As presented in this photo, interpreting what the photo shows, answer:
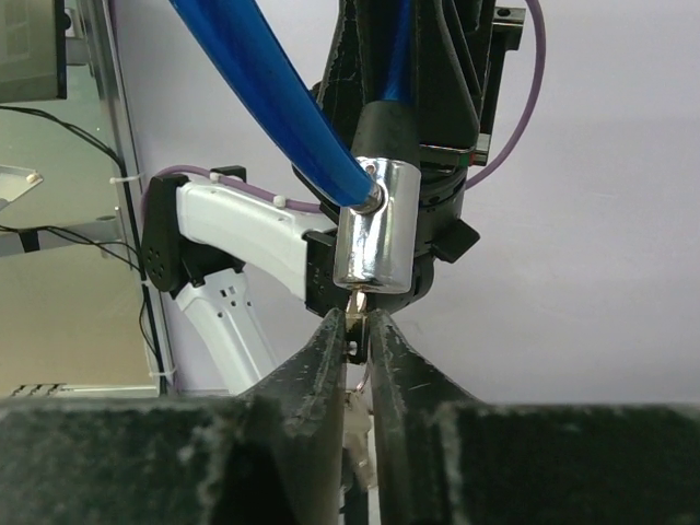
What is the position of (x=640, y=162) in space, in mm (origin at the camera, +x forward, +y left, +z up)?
(669, -421, 145)

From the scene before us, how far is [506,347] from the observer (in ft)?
2.55

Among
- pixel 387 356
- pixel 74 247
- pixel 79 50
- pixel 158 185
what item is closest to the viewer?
pixel 387 356

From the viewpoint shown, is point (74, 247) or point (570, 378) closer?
point (74, 247)

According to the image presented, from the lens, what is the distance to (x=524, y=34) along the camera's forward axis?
0.62 metres

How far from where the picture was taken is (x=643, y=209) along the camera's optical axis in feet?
2.27

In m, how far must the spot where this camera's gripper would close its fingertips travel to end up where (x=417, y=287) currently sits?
0.18

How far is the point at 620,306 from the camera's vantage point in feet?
2.45

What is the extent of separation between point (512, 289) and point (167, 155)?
559 millimetres

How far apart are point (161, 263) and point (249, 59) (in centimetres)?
41.3

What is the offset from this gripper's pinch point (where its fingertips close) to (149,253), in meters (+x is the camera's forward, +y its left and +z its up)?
(0.319, 0.201, 0.027)

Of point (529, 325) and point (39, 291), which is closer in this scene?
point (529, 325)

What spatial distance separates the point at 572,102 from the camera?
645 millimetres

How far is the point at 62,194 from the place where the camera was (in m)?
0.69

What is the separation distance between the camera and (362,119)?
146mm

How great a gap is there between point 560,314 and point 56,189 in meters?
0.79

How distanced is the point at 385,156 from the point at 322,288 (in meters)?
0.19

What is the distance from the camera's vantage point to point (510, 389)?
804 mm

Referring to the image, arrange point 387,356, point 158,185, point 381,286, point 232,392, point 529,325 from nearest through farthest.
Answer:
point 387,356, point 381,286, point 158,185, point 232,392, point 529,325

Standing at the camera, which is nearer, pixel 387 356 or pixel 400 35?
pixel 387 356

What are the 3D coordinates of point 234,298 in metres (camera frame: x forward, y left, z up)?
(0.478, 0.116, -0.036)

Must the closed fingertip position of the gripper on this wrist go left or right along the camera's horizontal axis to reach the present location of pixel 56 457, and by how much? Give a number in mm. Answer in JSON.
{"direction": "left", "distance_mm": 23}

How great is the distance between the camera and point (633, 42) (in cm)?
61.6

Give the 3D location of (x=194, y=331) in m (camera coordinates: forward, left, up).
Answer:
(0.759, 0.250, -0.112)

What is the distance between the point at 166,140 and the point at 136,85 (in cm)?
8.1

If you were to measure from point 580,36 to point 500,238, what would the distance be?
0.29 m

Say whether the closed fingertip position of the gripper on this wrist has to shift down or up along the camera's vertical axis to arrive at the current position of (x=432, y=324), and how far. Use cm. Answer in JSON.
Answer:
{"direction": "down", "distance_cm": 8.3}
